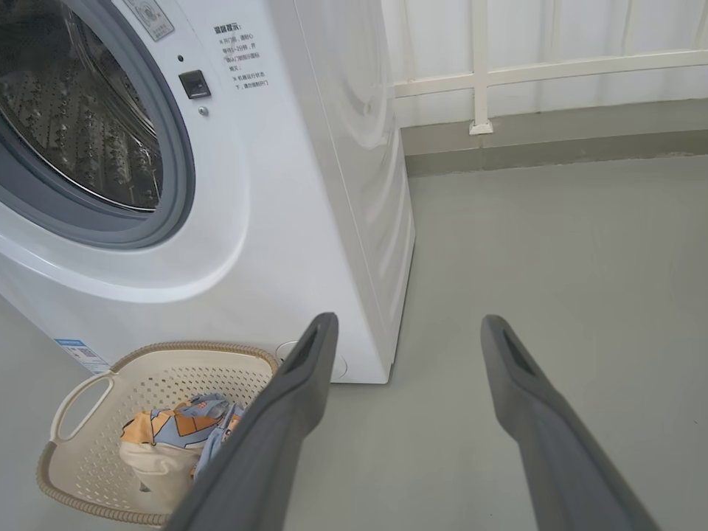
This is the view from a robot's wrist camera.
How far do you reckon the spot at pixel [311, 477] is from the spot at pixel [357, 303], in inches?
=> 9.5 inches
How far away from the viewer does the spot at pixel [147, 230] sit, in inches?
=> 18.0 inches
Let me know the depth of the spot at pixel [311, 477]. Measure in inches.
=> 19.0 inches
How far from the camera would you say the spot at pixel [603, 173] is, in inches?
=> 34.2 inches
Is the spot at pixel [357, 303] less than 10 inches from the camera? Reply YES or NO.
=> NO
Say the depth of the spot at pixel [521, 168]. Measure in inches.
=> 38.7 inches
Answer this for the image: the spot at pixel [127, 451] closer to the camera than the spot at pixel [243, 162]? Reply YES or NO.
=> NO
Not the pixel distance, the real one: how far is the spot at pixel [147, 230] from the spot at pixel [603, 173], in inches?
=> 39.0 inches
